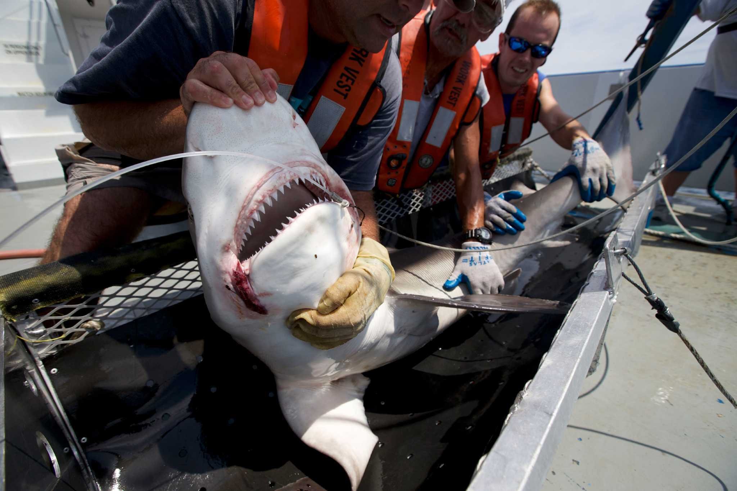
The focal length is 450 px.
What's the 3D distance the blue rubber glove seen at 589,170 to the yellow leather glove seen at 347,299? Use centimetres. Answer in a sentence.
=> Taking depth into account, the blue rubber glove seen at 589,170 and the yellow leather glove seen at 347,299 are 94 cm apart.
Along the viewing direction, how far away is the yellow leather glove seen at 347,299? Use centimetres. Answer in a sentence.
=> Looking through the camera, the yellow leather glove seen at 347,299 is about 55 cm away.
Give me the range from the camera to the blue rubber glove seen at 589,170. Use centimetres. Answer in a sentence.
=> From the viewpoint of this photo, the blue rubber glove seen at 589,170 is 120 cm away.
